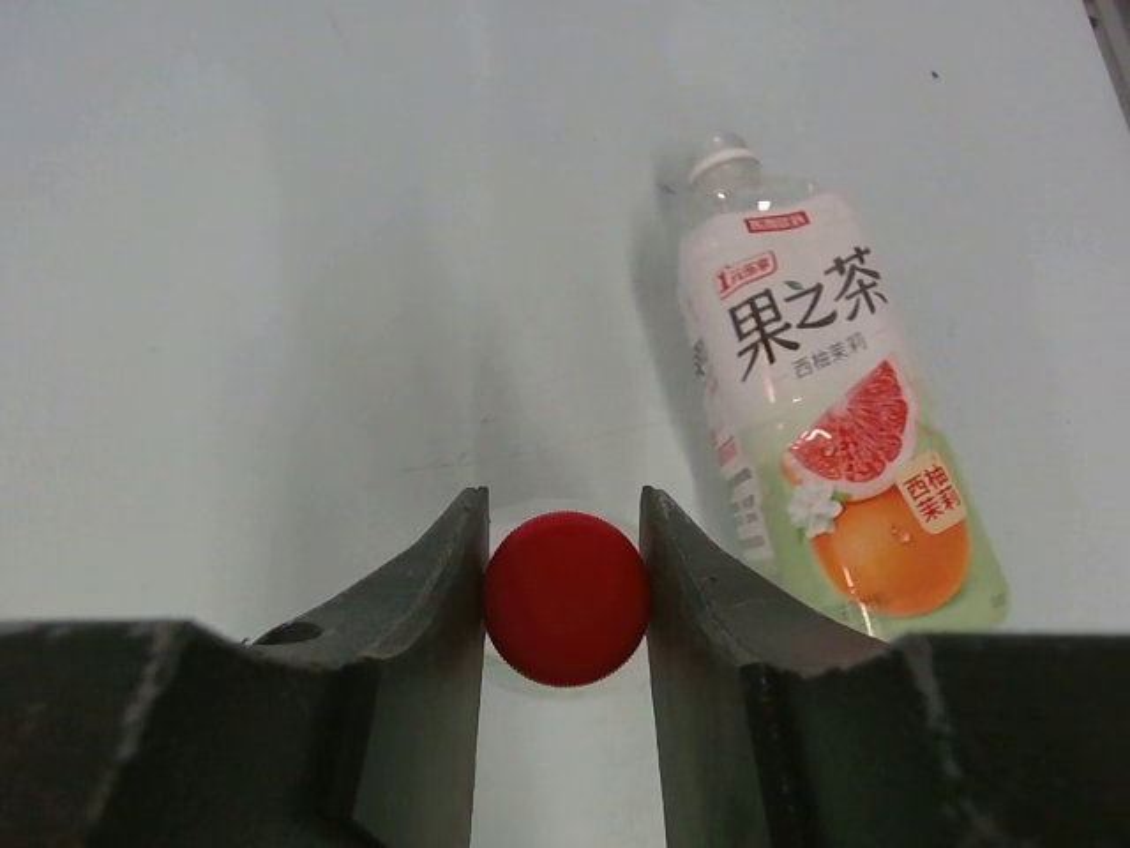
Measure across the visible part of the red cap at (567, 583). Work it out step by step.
Physical size ≈ 3.0 cm
Endpoints: (567, 513), (567, 686)
Size in the image = 686 - 513 = 173 px
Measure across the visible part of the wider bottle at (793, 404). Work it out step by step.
Physical size ≈ 7.7 cm
Endpoints: (714, 435), (910, 359)
Size in the image = √((910 - 714)² + (435 - 359)²) = 210 px
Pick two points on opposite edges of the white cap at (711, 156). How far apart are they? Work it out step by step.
Physical size ≈ 2.4 cm
Endpoints: (692, 163), (745, 144)
Size in the image = √((745 - 692)² + (163 - 144)²) = 56 px
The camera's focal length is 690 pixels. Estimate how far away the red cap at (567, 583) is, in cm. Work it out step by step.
Distance from the camera = focal length × physical size / size in the image = 690 × 3.0 / 173 = 12.0 cm
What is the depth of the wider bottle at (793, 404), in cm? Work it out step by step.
Distance from the camera = focal length × physical size / size in the image = 690 × 7.7 / 210 = 25.3 cm
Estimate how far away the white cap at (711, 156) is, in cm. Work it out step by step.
Distance from the camera = focal length × physical size / size in the image = 690 × 2.4 / 56 = 29.6 cm
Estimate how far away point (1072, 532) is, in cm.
31.1
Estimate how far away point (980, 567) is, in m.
0.230
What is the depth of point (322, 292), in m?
0.341
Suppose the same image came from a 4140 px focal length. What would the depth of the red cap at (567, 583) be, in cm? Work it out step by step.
Distance from the camera = focal length × physical size / size in the image = 4140 × 3.0 / 173 = 71.8 cm
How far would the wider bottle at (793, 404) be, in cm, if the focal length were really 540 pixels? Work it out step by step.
Distance from the camera = focal length × physical size / size in the image = 540 × 7.7 / 210 = 19.8 cm
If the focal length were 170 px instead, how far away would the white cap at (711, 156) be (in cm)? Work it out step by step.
Distance from the camera = focal length × physical size / size in the image = 170 × 2.4 / 56 = 7.3 cm
